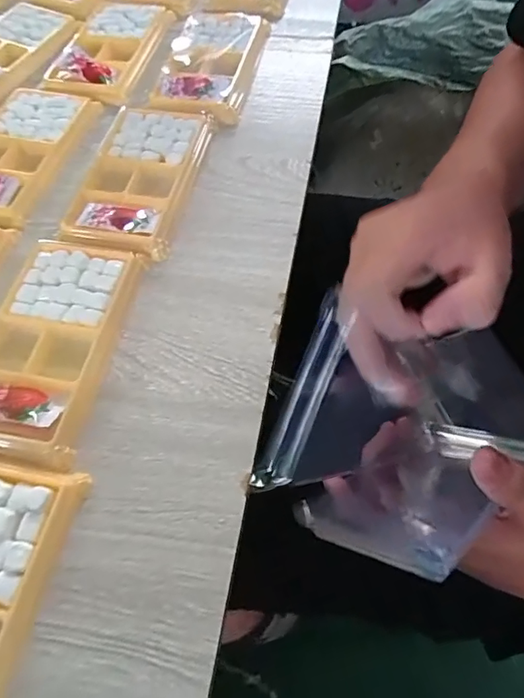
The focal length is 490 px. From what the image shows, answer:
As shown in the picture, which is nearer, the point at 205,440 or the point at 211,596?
the point at 211,596

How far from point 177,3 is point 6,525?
18.80 inches

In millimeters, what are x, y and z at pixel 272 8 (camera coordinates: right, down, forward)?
(10, -327, 448)

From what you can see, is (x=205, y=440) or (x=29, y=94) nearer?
(x=205, y=440)

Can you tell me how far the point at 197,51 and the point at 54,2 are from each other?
0.196 metres

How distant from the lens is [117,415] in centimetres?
27.6

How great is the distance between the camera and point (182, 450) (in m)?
0.265

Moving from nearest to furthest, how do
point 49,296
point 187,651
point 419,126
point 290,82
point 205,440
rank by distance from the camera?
point 187,651
point 205,440
point 49,296
point 290,82
point 419,126

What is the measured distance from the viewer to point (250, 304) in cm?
30.2

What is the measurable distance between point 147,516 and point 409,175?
83.0 cm

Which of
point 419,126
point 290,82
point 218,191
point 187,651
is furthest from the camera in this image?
point 419,126

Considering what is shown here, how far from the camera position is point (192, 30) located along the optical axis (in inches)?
16.44

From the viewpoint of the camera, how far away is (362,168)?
0.848 meters

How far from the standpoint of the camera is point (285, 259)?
315mm

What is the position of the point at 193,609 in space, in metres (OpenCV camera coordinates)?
(-0.030, 0.116, 0.233)

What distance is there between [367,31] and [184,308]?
2.101 feet

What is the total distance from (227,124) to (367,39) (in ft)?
1.558

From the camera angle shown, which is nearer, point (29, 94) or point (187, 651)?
point (187, 651)

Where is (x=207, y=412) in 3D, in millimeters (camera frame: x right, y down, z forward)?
(-30, 34, 274)

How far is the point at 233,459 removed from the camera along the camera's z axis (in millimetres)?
261

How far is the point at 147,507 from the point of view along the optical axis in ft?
0.830

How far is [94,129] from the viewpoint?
38.6 centimetres

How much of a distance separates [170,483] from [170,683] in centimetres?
8.2
